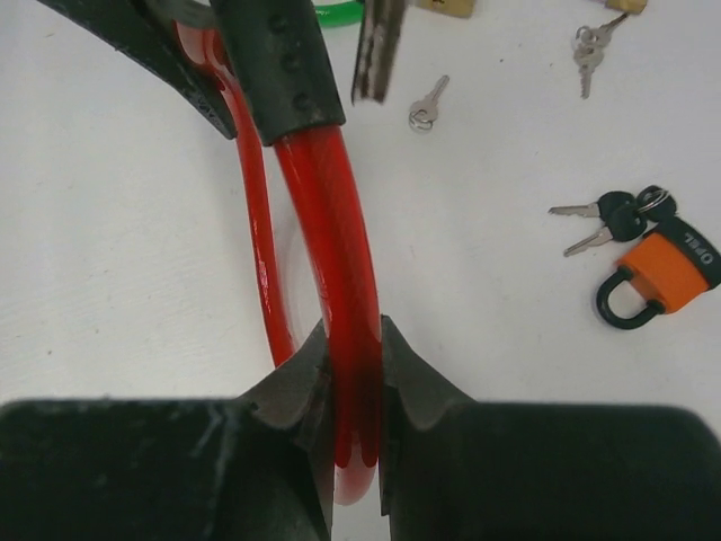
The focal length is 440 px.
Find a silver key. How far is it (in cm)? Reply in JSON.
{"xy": [424, 112], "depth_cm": 30.2}
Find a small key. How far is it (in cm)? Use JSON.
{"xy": [624, 225], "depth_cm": 26.8}
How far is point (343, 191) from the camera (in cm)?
9.2
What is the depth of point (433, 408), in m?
0.074
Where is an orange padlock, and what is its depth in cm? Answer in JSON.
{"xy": [674, 265], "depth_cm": 24.7}
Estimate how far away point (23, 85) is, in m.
0.317
